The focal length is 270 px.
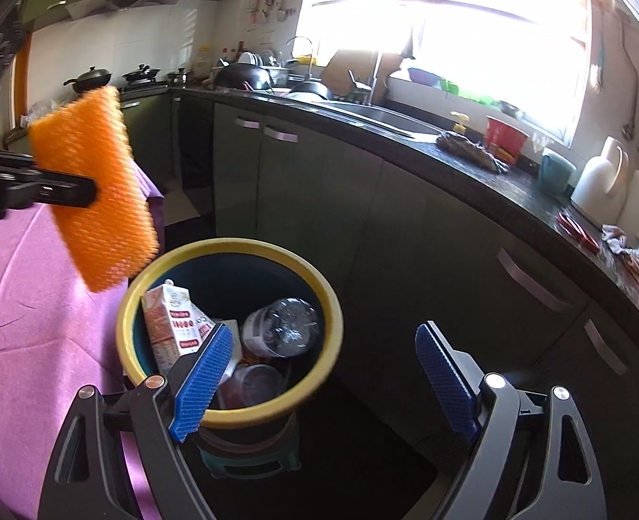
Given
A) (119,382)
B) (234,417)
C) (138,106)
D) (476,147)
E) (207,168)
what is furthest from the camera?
(138,106)

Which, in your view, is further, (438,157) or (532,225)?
(438,157)

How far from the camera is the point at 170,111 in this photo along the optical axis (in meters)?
1.373

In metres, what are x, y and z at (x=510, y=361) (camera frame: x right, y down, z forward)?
(0.321, 0.172, 0.337)

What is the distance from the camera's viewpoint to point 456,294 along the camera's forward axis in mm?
393

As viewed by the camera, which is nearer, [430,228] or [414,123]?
[430,228]

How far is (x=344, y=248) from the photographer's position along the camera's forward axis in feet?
1.872

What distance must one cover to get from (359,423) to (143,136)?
1.973 m

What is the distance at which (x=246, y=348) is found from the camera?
0.325 metres

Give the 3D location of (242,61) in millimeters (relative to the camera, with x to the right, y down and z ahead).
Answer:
(-473, -1217, 1245)

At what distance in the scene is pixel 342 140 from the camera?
469 mm

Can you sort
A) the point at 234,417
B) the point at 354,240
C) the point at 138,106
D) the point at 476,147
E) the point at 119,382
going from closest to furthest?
the point at 234,417
the point at 119,382
the point at 476,147
the point at 354,240
the point at 138,106

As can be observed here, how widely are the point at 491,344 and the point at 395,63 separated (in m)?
1.014

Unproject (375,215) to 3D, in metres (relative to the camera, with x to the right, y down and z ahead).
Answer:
(0.102, -0.082, 0.473)

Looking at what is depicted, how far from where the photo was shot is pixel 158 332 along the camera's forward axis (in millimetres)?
228

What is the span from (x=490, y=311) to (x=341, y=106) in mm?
747

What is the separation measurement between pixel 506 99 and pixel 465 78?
6.69 inches

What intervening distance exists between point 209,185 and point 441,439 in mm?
1302

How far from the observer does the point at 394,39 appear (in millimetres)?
757

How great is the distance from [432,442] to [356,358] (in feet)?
1.088

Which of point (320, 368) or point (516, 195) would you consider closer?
point (320, 368)

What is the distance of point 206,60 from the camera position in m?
1.607

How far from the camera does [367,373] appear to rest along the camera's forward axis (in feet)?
2.163
